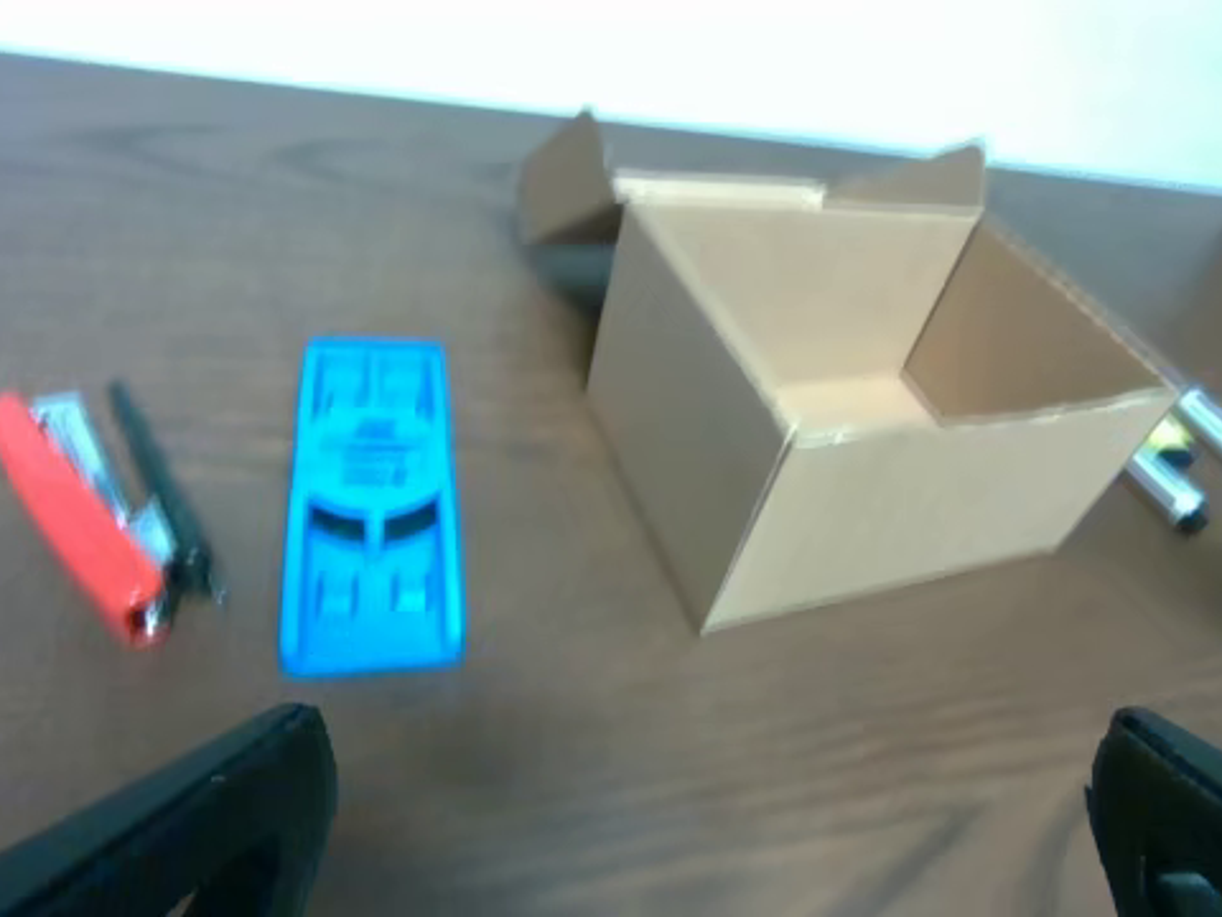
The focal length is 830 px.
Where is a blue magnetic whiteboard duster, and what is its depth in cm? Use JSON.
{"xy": [375, 559], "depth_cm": 27.1}
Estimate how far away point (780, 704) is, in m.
0.291
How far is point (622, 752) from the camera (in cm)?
26.2
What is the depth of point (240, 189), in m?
0.426
